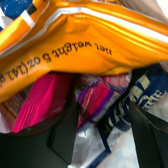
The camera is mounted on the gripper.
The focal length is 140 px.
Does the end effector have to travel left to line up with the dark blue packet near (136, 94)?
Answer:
No.
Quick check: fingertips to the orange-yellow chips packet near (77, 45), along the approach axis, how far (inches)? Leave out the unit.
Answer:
0.4
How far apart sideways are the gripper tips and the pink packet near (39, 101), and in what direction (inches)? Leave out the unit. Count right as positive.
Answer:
-2.1
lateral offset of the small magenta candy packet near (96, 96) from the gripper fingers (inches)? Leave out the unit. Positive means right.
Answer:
-0.2
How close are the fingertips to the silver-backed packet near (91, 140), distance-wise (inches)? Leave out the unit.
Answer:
1.9
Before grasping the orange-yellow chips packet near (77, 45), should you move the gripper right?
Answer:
No.
